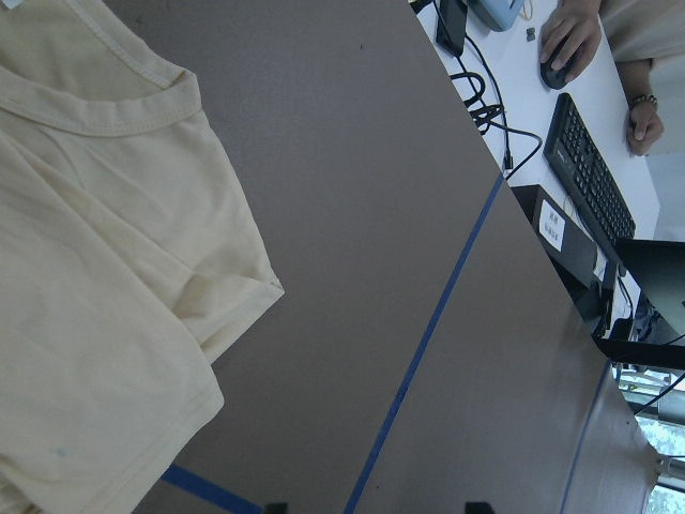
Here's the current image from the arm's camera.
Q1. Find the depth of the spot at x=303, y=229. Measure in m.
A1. 0.347

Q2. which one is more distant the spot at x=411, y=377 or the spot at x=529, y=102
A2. spot at x=529, y=102

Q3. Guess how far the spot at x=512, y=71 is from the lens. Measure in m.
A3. 0.760

